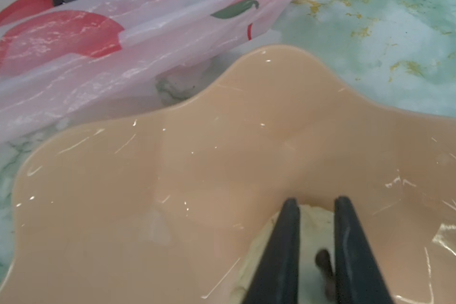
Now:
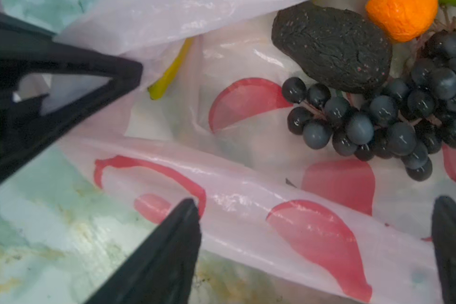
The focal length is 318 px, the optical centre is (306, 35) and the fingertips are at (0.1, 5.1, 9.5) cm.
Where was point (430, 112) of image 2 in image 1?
out of view
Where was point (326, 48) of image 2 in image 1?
out of view
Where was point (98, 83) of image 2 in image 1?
out of view
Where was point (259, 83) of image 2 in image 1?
[21, 5]
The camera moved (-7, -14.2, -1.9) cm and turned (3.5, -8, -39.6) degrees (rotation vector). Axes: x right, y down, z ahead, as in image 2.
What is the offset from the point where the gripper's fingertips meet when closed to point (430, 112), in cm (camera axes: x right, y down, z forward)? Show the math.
In image 1: out of view, so can't triangulate
Estimated depth ≈ 21.0 cm
Right of the camera ≈ 8.1 cm
Down from the camera ≈ 4.7 cm
Offset = (right, down, depth) - fingertips = (8.1, 4.7, 21.0) - (0.1, 5.1, 9.5) = (8.0, -0.4, 11.5) cm
Between the fingers? no
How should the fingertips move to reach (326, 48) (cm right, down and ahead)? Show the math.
In image 1: out of view, so can't triangulate
Estimated depth ≈ 20.4 cm
Right of the camera = (x - centre x) × depth / focal length = (326 - 306) × 20.4 / 318 = 1.3 cm
Down from the camera = (y - centre y) × depth / focal length = (48 - 35) × 20.4 / 318 = 0.8 cm
Offset = (right, down, depth) - fingertips = (1.3, 0.8, 20.4) - (0.1, 5.1, 9.5) = (1.2, -4.3, 10.9) cm
Between the fingers? no
